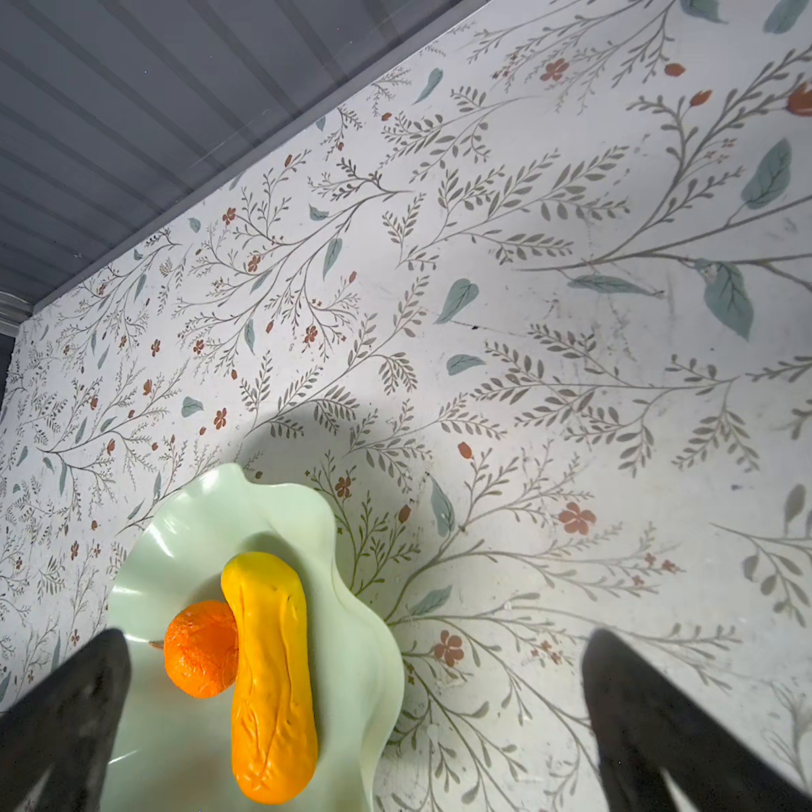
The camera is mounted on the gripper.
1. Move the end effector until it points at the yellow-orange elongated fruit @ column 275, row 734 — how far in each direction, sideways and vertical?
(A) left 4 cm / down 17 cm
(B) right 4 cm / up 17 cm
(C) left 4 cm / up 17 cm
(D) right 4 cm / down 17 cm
A
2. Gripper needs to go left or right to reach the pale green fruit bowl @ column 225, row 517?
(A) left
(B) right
A
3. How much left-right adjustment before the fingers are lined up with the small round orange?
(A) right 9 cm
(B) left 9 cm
B
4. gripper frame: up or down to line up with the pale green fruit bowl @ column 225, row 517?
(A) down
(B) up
A
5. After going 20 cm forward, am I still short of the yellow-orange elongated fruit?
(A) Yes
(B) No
B
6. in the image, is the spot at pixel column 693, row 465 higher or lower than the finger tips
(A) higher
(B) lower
A
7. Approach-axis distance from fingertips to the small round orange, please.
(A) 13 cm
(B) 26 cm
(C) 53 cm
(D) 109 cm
A
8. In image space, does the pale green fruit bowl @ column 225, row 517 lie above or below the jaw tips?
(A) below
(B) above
B
